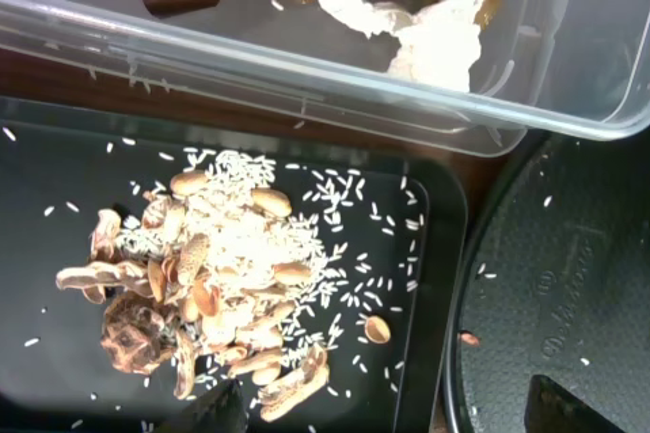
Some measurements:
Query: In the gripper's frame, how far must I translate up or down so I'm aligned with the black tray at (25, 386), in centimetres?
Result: down: 9.9 centimetres
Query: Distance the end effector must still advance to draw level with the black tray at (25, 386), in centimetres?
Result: 10.5 centimetres
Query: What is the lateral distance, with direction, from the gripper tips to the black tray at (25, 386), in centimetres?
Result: left: 19.5 centimetres
